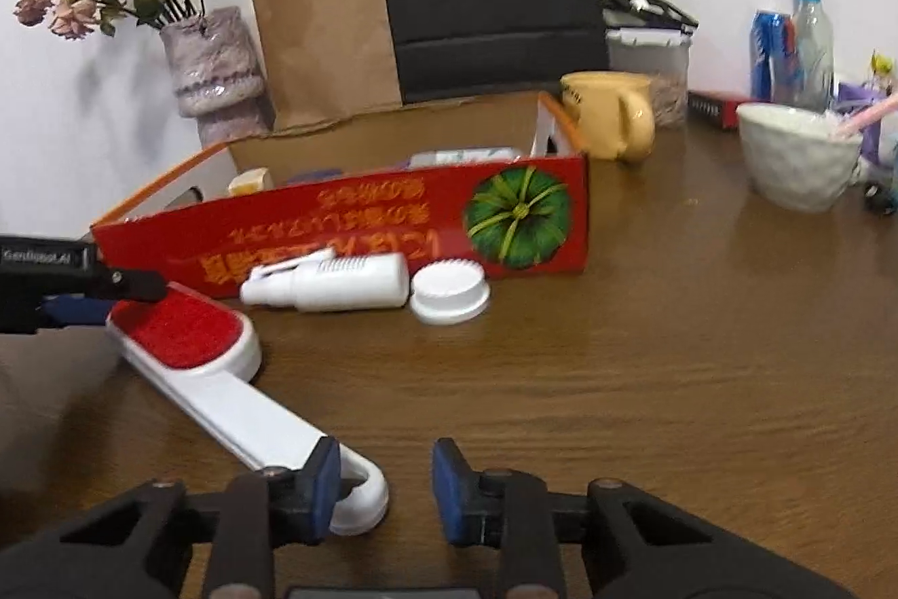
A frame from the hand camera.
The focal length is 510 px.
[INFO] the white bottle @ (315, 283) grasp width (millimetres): 37
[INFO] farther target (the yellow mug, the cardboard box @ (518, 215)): yellow mug
